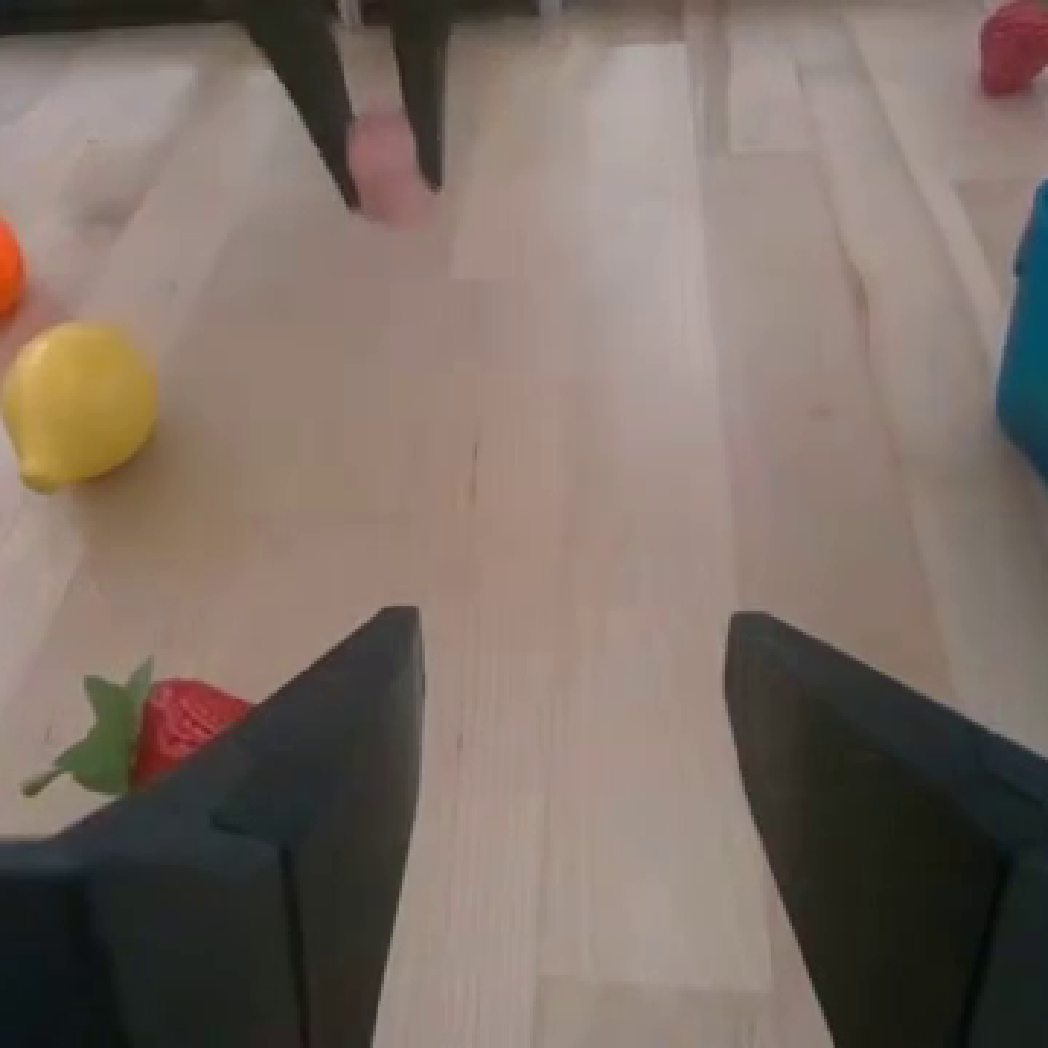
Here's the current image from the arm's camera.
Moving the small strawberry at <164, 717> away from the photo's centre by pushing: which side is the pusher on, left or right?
Right.

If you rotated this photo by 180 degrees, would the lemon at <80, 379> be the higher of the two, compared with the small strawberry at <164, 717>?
No.

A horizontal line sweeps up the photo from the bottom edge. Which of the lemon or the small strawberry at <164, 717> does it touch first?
The small strawberry.

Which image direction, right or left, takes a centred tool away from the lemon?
Right.

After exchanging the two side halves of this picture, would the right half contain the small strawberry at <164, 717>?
Yes.

